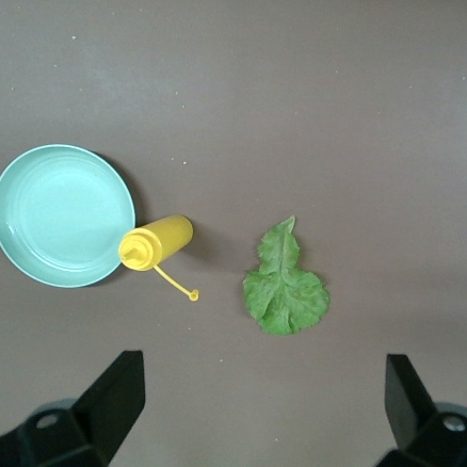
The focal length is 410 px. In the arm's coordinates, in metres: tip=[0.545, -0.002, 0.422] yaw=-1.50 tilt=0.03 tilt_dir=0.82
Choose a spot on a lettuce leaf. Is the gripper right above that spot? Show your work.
Lettuce leaf: pixel (286, 286)
Where the gripper would land: (290, 226)
Offset right in the image ≈ -0.007 m
Offset up in the image ≈ -0.085 m
Image right, in the arm's axes = (cos(yaw), sin(yaw)) = (cos(-1.50), sin(-1.50)) = (0.071, -0.997)
Image up, in the arm's axes = (-sin(yaw), cos(yaw)) = (0.997, 0.071)
Move = offset right × image right + offset up × image up = -0.007 × (0.071, -0.997) + (-0.085) × (0.997, 0.071) = (-0.085, 0.001) m
Target = tip + move = (0.545, -0.002) + (-0.085, 0.001) = (0.460, -0.001) m
Distance to move = √((-0.085)² + 0.001²) = 0.085 m
Lined up (within 0.02 m)? 0.085 ≥ 0.02, so no
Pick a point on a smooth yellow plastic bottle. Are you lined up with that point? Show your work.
Smooth yellow plastic bottle: pixel (157, 243)
Where the gripper would land: (290, 226)
Offset right in the image ≈ -0.142 m
Offset up in the image ≈ 0.000 m
Image right, in the arm's axes = (cos(yaw), sin(yaw)) = (cos(-1.50), sin(-1.50)) = (0.071, -0.997)
Image up, in the arm's axes = (-sin(yaw), cos(yaw)) = (0.997, 0.071)
Move = offset right × image right + offset up × image up = -0.142 × (0.071, -0.997) + 0.000 × (0.997, 0.071) = (-0.010, 0.142) m
Target = tip + move = (0.545, -0.002) + (-0.010, 0.142) = (0.535, 0.140) m
Distance to move = √((-0.010)² + 0.142²) = 0.142 m
Lined up (within 0.02 m)? 0.142 ≥ 0.02, so no
